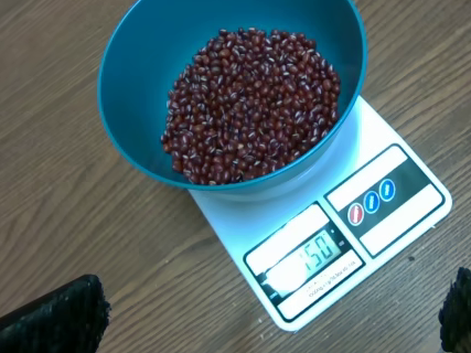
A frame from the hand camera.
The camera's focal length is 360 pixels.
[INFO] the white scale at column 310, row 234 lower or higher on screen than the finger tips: higher
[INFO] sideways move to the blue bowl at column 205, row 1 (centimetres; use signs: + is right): -5.5
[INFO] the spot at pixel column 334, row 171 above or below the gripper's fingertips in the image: above
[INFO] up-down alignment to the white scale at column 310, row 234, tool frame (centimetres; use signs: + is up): -8.1
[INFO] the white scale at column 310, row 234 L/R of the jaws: right
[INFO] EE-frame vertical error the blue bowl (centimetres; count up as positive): 6.8
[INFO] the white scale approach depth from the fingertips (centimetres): 13.8
